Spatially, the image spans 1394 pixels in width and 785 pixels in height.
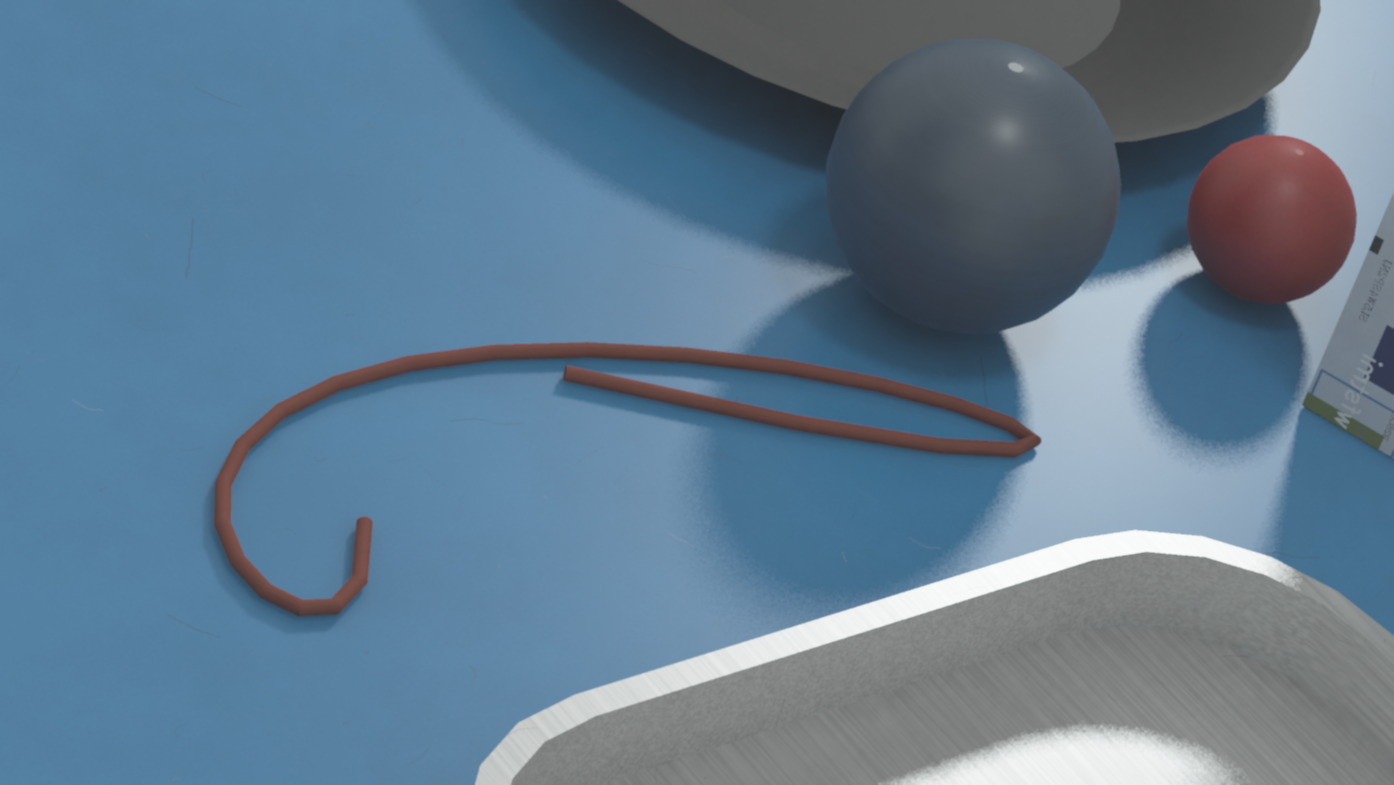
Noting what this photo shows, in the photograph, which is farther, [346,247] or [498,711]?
[346,247]

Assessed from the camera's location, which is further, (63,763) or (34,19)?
(34,19)

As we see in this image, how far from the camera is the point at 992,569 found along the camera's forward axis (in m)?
0.970

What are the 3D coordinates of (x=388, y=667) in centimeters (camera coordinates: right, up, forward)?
(-6.1, -5.5, 93.6)

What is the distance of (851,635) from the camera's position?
942mm

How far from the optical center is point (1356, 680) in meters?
0.989

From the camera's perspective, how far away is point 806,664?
93.8 centimetres

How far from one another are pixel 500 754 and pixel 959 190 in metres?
0.204

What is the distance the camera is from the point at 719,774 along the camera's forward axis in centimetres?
93.2

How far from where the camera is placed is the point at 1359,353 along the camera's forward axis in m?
1.071

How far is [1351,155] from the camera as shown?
1177mm

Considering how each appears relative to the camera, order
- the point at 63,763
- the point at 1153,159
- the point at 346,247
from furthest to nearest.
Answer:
1. the point at 1153,159
2. the point at 346,247
3. the point at 63,763

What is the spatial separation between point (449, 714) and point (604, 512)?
0.257 ft

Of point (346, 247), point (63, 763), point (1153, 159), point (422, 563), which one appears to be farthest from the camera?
point (1153, 159)

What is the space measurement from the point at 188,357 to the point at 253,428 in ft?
0.094

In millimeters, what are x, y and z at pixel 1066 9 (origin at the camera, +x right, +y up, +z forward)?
(94, 97, 1189)

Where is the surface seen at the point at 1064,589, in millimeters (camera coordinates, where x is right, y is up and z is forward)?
(77, -41, 982)

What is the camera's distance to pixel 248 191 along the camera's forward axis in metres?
1.047

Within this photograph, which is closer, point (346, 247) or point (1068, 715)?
point (1068, 715)

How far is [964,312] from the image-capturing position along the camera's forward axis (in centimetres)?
104.5

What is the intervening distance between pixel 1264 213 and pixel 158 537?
28.7cm

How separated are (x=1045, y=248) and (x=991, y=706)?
118mm
